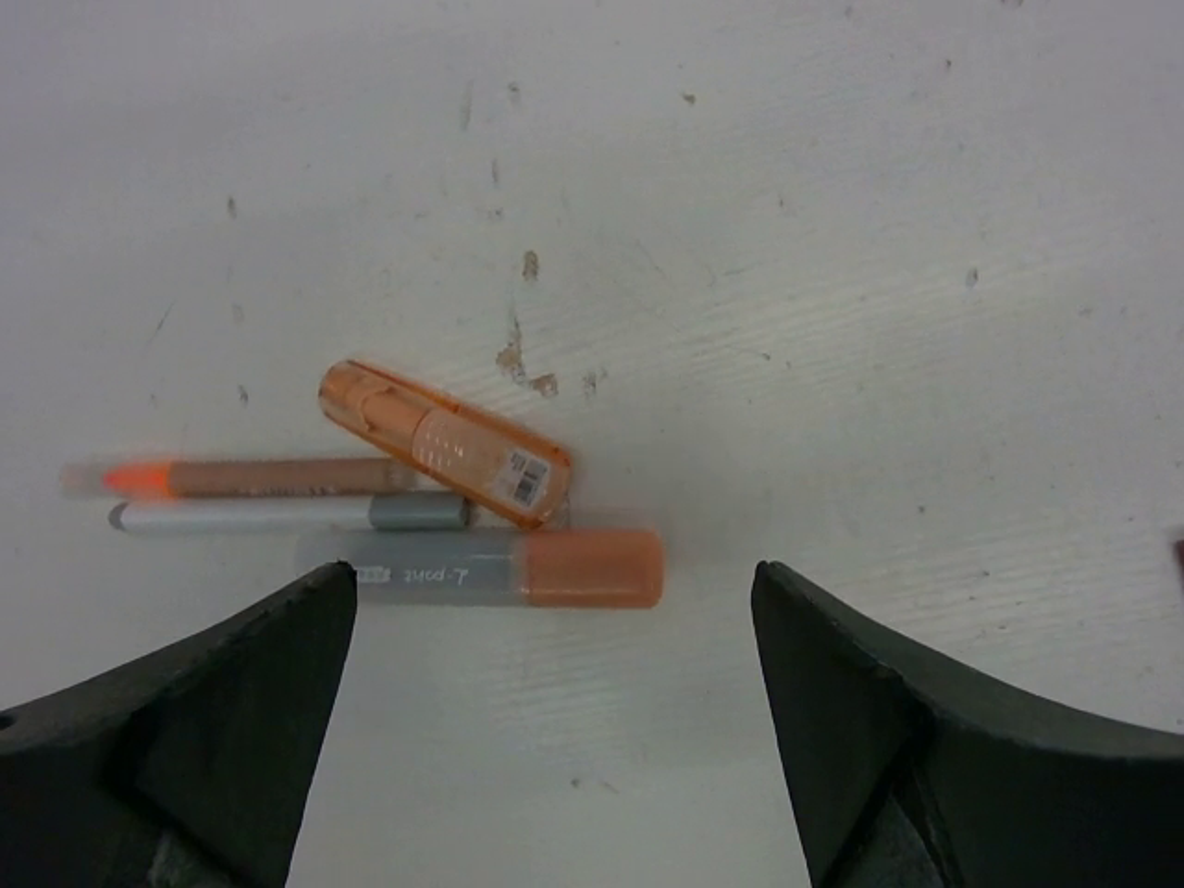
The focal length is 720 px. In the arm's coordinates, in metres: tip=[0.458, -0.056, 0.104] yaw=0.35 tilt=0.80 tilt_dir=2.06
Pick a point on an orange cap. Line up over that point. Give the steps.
Orange cap: pixel (574, 568)
Where the gripper would land: (610, 513)
Offset right in the picture ≈ -0.009 m
Offset up in the picture ≈ -0.015 m
Picture right, in the arm's axes = (cos(yaw), sin(yaw)) = (cos(0.35), sin(0.35)) = (0.939, 0.343)
Picture up, in the arm's axes = (-sin(yaw), cos(yaw)) = (-0.343, 0.939)
Move = offset right × picture right + offset up × picture up = -0.009 × (0.939, 0.343) + (-0.015) × (-0.343, 0.939) = (-0.003, -0.017) m
Target = tip + move = (0.458, -0.056) + (-0.003, -0.017) = (0.455, -0.073) m
Length of the move = √((-0.003)² + (-0.017)²) = 0.017 m
Lined up before the move (within 0.02 m)? 0.017 < 0.02, so yes
